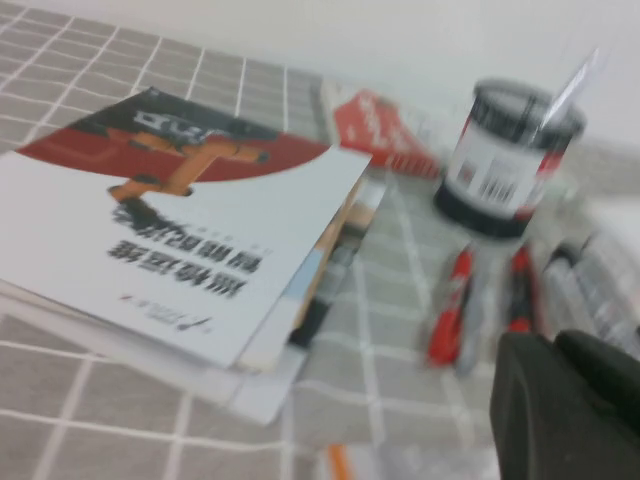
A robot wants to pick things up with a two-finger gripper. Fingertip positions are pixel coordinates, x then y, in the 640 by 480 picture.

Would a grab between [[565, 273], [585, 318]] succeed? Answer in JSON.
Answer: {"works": false, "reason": "too_narrow"}

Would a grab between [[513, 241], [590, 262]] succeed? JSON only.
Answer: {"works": false, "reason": "off_balance"}

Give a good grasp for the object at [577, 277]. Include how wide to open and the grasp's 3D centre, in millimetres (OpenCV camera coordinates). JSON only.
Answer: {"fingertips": [[534, 281], [609, 299]], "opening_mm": 60, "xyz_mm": [192, 31, 454]}

